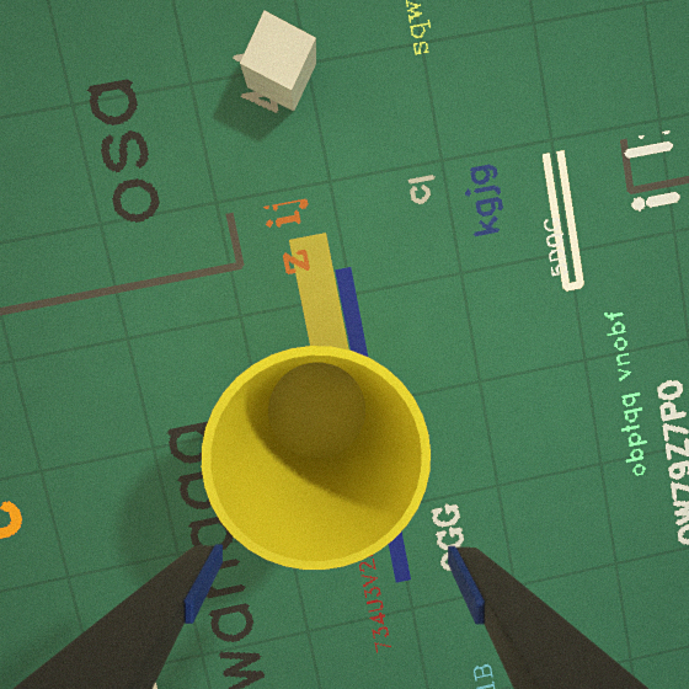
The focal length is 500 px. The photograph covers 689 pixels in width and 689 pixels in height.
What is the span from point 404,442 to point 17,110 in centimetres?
22.3

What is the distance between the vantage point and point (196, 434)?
0.793ft

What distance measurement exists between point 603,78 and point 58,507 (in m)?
0.33

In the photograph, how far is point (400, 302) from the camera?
242mm

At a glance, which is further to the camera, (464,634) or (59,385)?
(464,634)

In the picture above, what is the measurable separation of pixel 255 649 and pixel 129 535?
3.33 inches

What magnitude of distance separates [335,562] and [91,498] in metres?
0.14

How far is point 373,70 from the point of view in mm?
233

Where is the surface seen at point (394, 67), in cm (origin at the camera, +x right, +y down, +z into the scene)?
(2.3, -12.8, 23.3)

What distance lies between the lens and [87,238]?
23.2 cm

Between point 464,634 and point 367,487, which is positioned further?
point 464,634

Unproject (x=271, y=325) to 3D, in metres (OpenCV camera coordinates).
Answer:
(-0.035, -0.009, 0.240)

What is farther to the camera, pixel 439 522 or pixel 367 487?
pixel 439 522

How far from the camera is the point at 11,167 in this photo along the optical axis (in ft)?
0.75

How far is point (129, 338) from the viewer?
0.776 ft

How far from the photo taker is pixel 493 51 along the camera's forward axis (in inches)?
9.25

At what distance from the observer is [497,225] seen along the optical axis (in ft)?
0.79

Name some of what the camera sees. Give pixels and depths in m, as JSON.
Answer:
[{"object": "cup", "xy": [315, 458], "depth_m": 0.242}, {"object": "block", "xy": [279, 60], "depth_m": 0.208}]
